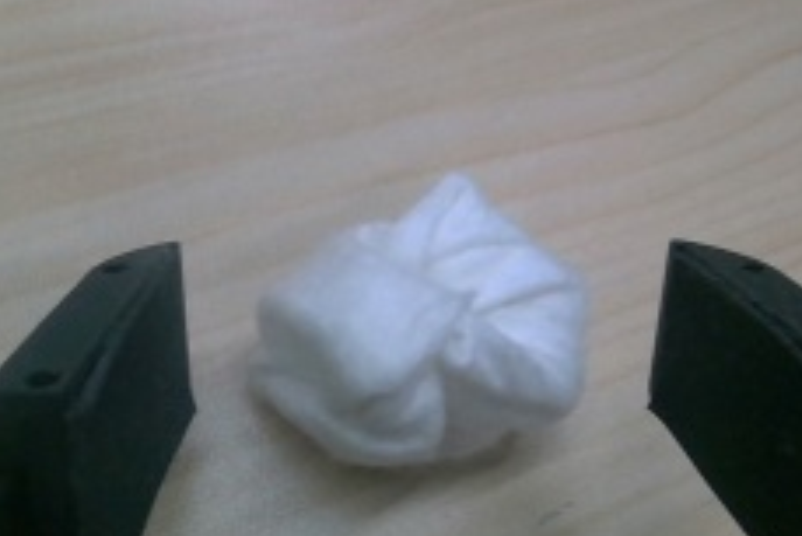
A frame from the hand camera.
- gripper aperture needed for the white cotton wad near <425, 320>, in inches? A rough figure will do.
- Somewhere near 2 inches.
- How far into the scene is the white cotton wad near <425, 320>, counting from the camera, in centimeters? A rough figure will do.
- Its depth is about 10 centimeters.
